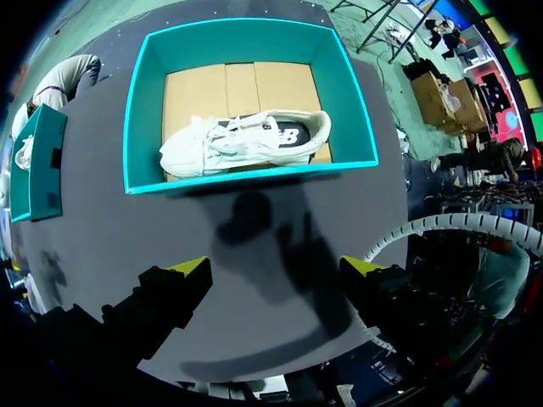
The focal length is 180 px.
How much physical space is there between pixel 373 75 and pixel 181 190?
2.080 ft

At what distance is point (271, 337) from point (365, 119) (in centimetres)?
51.8

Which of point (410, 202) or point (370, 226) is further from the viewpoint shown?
point (410, 202)

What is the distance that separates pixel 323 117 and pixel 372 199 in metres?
0.274

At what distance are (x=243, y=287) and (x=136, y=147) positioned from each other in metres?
0.330

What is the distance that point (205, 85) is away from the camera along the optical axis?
0.314 m

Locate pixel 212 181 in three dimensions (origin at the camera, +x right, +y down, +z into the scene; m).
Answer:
(-0.071, -0.016, 0.195)

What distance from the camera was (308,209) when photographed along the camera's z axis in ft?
1.215

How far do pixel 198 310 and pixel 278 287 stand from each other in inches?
7.57

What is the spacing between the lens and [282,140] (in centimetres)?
30.5

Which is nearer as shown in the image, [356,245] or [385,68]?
[356,245]

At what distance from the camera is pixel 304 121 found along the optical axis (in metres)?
0.290

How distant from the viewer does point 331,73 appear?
0.970ft

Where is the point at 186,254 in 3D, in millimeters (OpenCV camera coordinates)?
(-179, 120, 316)

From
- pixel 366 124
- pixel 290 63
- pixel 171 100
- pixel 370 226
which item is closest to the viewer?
pixel 366 124

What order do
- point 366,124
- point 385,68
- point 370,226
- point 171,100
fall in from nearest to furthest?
1. point 366,124
2. point 171,100
3. point 370,226
4. point 385,68

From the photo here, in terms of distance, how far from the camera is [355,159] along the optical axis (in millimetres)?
294

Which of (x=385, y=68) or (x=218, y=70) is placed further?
(x=385, y=68)

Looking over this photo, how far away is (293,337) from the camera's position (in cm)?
36.4

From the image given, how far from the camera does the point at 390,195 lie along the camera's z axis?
0.426 m

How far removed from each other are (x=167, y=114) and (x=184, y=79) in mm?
94

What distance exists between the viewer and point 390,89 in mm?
1389

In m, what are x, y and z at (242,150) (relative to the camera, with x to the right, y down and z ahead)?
(-0.045, -0.061, 0.239)
